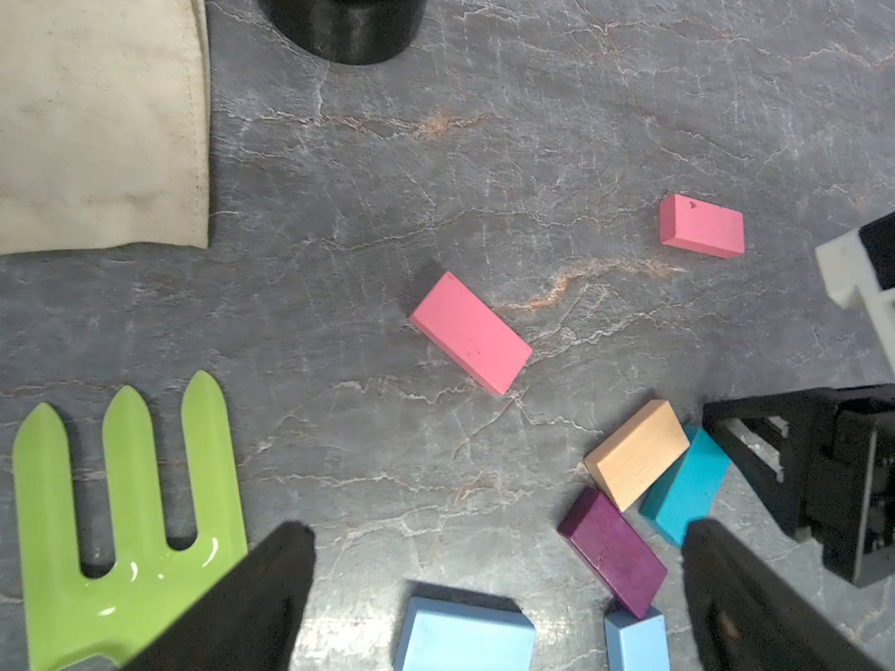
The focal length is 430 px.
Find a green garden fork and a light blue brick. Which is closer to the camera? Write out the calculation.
Green garden fork: at (105, 616), depth ≈ 15.9 cm
Light blue brick: at (465, 648), depth ≈ 19.4 cm
Depths: 15.9 < 19.4
Answer: green garden fork
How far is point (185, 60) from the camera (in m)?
0.199
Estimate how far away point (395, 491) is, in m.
0.207
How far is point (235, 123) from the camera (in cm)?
20.8
